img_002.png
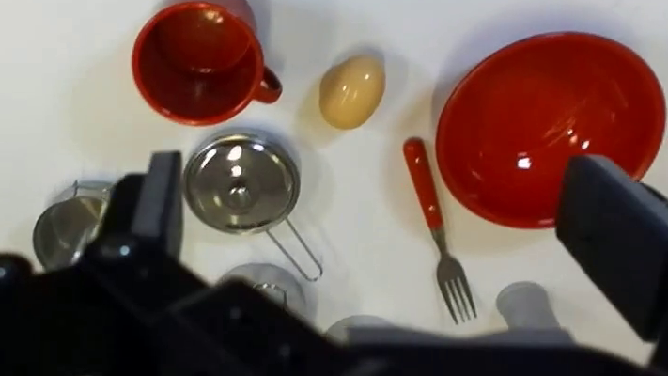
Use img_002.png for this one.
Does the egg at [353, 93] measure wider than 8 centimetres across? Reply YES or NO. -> NO.
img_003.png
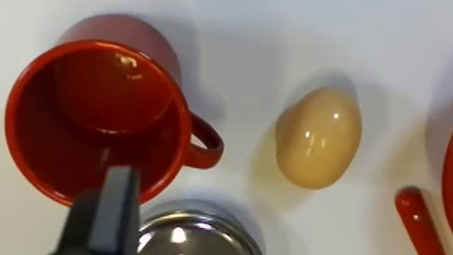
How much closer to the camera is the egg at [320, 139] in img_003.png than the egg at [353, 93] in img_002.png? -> 14.5 centimetres.
